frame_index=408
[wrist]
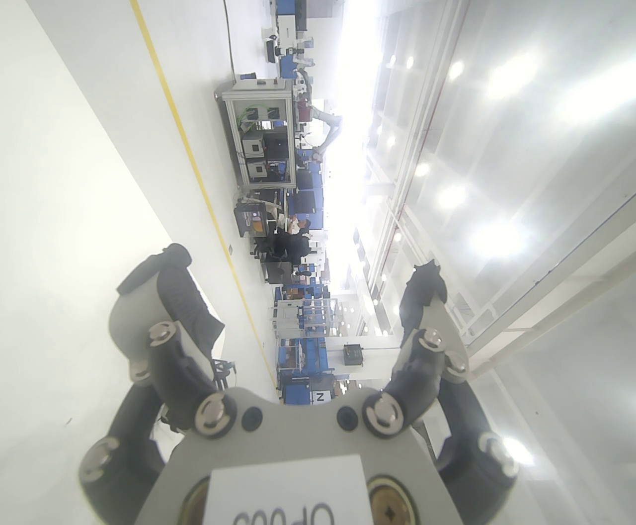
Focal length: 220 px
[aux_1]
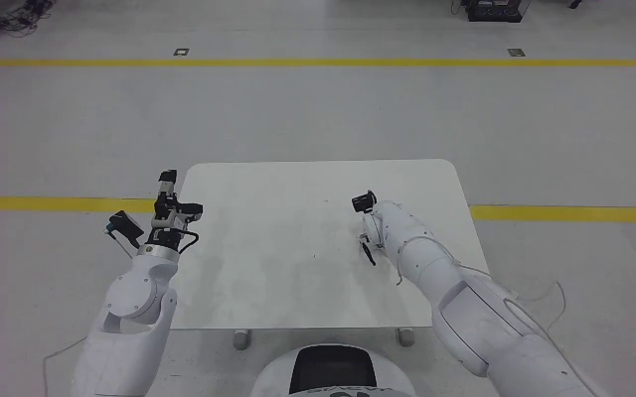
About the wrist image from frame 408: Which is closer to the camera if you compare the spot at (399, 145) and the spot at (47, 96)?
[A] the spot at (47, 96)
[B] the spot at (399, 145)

A

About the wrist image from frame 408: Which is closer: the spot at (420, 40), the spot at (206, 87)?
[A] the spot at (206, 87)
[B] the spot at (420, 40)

A

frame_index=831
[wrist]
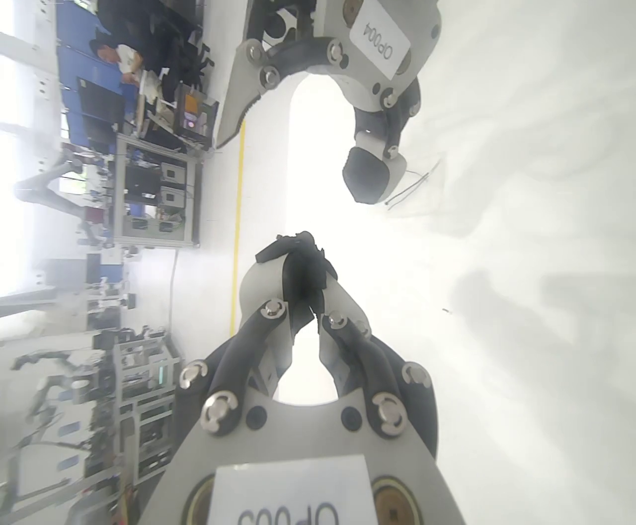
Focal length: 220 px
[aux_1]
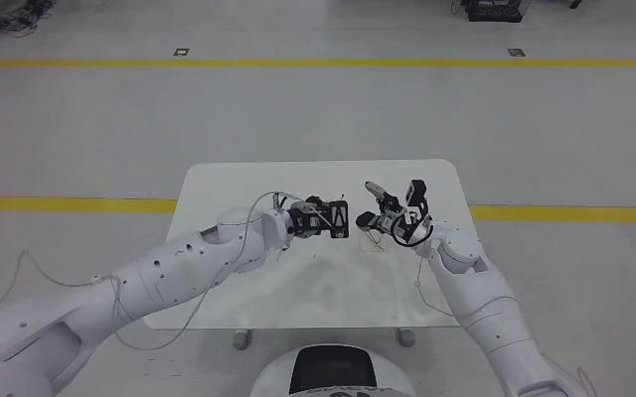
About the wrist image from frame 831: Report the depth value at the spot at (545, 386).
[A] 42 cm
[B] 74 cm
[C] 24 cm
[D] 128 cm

C

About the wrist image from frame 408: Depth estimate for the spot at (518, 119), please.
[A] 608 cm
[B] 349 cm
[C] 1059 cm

B

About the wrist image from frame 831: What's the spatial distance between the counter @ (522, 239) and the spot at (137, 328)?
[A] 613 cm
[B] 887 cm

A

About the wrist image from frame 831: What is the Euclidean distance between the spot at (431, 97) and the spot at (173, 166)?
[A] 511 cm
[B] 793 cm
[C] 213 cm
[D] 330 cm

D

